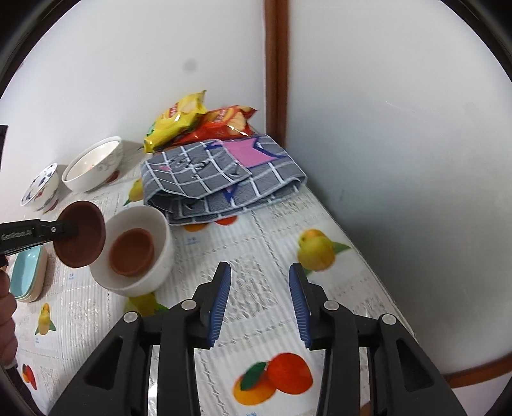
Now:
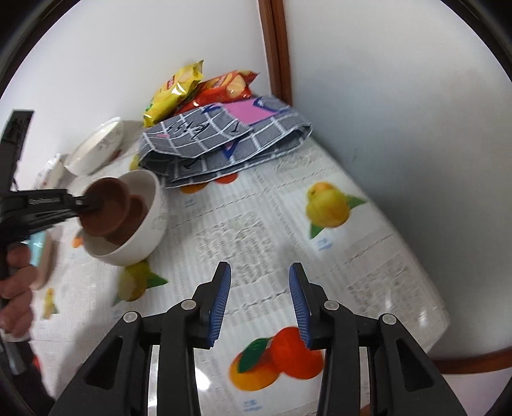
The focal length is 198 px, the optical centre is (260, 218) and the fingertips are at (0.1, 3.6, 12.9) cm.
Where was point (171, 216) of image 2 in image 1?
[175, 253]
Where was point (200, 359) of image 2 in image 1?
[206, 379]
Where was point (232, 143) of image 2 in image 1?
[233, 186]
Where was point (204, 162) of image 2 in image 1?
[206, 203]
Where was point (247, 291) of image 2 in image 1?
[247, 323]
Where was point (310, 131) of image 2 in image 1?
[304, 180]
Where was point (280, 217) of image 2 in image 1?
[275, 260]
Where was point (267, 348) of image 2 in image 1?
[265, 370]
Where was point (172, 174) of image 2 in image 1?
[177, 212]
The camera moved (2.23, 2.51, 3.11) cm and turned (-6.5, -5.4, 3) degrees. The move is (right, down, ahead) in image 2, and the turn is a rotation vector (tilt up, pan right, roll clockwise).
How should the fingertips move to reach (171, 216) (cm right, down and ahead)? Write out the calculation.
In image 1: (175, 253)
Lens distortion: small
Corrected for the turn = (175, 253) rotated by (6.5, 5.4, -3) degrees = (199, 233)
Parallax in x = 199 - 171 = 28 px
Pixels from centre = 199 - 260 = -61 px
Depth = (focal length · move right - pixels from centre · move ahead) / parallax = (198 · 2.23 - (-61) · 3.11) / 28 = (441.54 - (-189.71)) / 28 = 631.25 / 28 = 22.5 cm
Right of the camera ≈ -10.9 cm
Down from the camera ≈ -0.2 cm
Offset = (right, down, depth) - fingertips = (-10.9, -0.2, 22.5) - (0.1, 3.6, 12.9) = (-11.0, -3.8, 9.6) cm
Between the fingers? no
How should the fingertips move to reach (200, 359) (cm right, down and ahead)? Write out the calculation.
In image 1: (206, 379)
Lens distortion: noticeable, but triangulation still works here
Corrected for the turn = (206, 379) rotated by (6.5, 5.4, -3) degrees = (236, 344)
Parallax in x = 236 - 200 = 36 px
Pixels from centre = 236 - 260 = -24 px
Depth = (focal length · move right - pixels from centre · move ahead) / parallax = (198 · 2.23 - (-24) · 3.11) / 36 = (441.54 - (-74.64)) / 36 = 516.18 / 36 = 14.3 cm
Right of the camera ≈ -5.6 cm
Down from the camera ≈ 13.1 cm
Offset = (right, down, depth) - fingertips = (-5.6, 13.1, 14.3) - (0.1, 3.6, 12.9) = (-5.7, 9.5, 1.4) cm
Between the fingers? no
